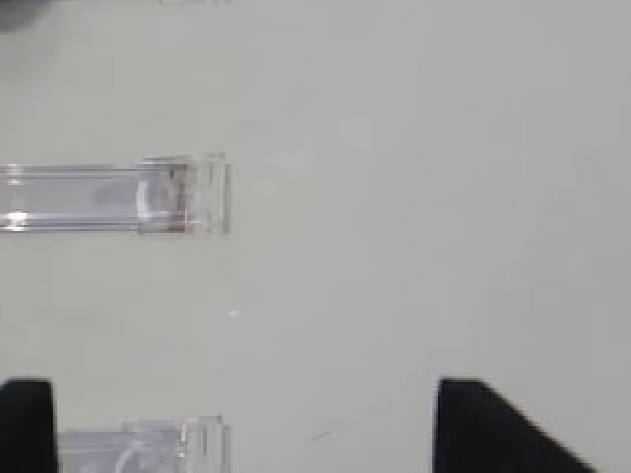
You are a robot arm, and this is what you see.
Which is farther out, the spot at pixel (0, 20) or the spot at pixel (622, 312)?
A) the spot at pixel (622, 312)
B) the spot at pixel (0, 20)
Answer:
B)
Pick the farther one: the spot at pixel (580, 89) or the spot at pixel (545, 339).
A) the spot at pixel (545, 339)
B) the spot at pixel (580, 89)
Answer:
B)
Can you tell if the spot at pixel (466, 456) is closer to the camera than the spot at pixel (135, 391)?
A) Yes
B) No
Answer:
A)
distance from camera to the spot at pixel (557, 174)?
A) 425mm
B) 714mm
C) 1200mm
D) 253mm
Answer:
A)
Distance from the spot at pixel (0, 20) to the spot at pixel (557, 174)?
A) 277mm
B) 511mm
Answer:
A)
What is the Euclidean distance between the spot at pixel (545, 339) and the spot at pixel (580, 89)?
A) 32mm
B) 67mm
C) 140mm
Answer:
C)
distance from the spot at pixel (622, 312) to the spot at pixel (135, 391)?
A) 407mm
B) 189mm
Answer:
B)
